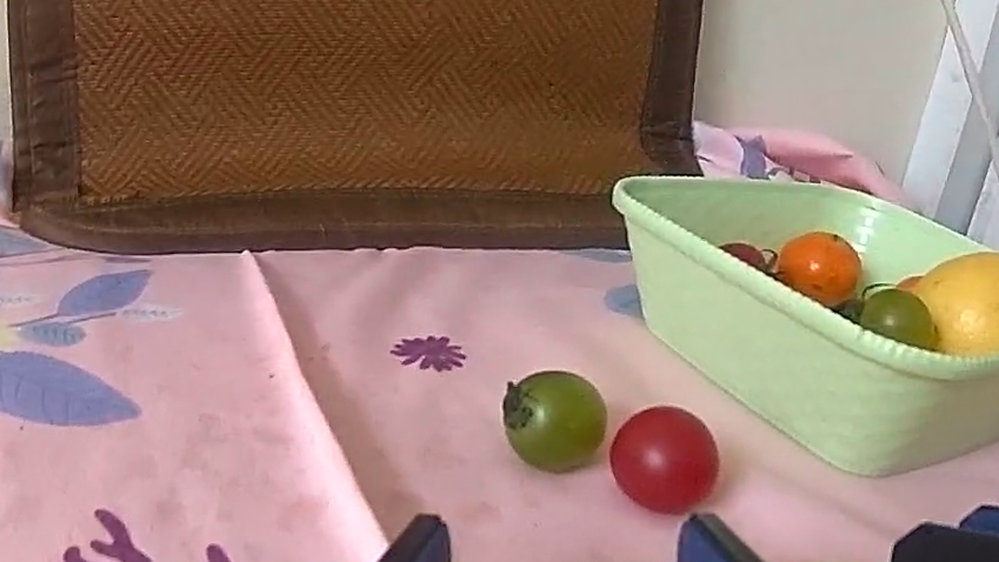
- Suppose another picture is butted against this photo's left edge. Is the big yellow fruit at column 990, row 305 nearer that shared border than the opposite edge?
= no
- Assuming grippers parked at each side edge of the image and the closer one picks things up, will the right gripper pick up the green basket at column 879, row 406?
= yes
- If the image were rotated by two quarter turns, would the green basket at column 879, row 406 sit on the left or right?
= left
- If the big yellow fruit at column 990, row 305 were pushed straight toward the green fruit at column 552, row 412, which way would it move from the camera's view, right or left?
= left
